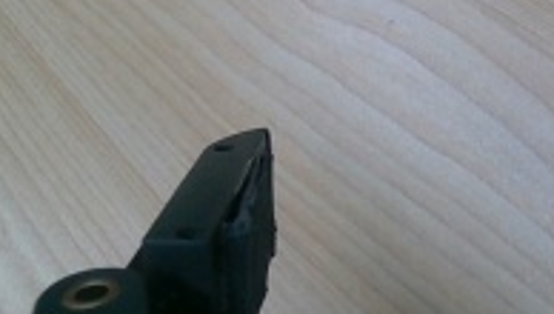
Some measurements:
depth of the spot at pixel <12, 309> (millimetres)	169
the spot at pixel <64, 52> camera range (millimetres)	200
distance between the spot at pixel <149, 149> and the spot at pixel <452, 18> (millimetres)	95
